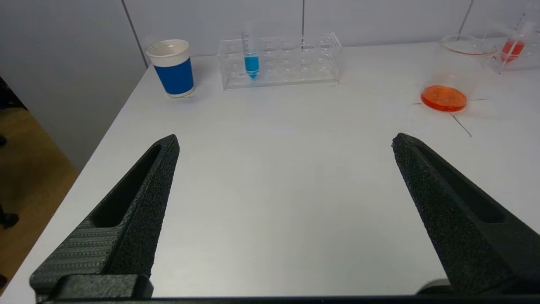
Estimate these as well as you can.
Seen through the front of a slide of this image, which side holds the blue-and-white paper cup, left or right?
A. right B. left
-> B. left
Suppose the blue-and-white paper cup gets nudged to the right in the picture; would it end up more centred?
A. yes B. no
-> A. yes
